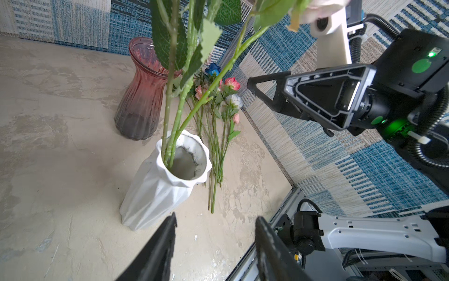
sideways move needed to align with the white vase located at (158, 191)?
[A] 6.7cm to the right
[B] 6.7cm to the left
B
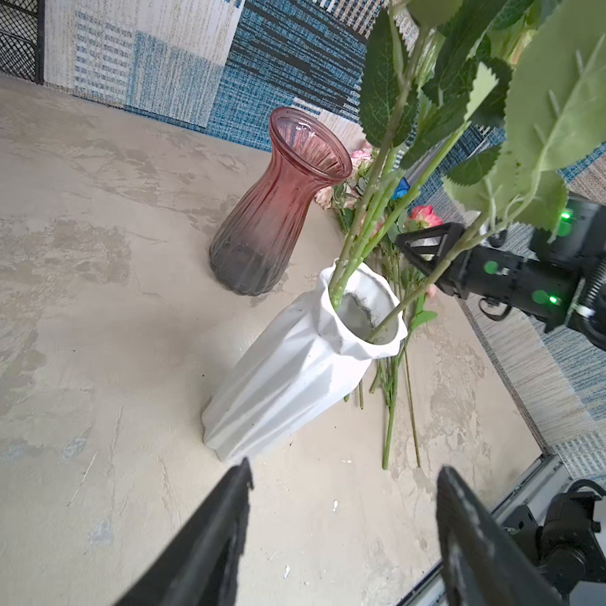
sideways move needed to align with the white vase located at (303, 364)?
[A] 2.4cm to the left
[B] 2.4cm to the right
A
